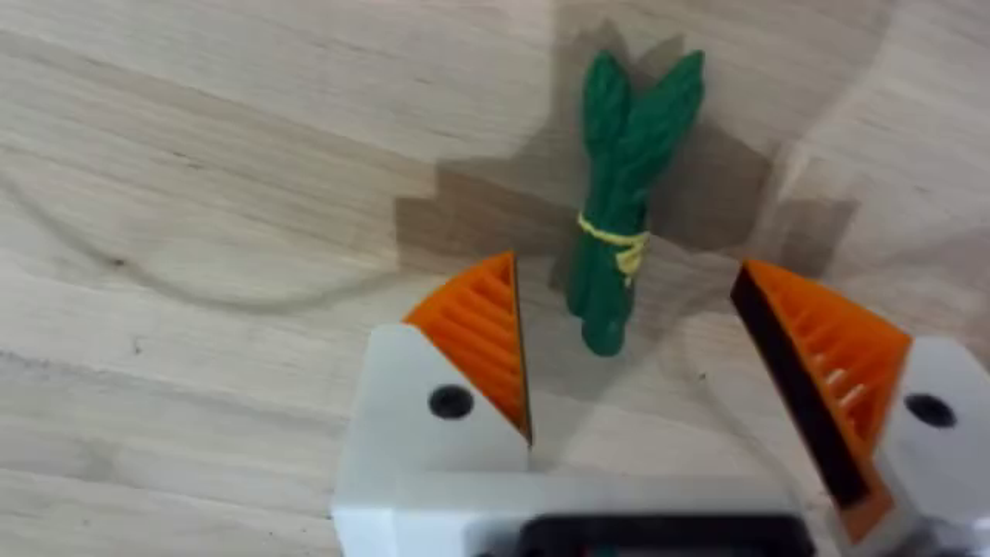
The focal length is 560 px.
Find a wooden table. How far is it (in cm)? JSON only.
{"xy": [187, 186], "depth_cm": 18.7}
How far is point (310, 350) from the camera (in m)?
0.228
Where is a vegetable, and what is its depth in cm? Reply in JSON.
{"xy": [622, 192], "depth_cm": 16.9}
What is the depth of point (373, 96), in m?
0.172
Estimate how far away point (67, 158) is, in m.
0.180
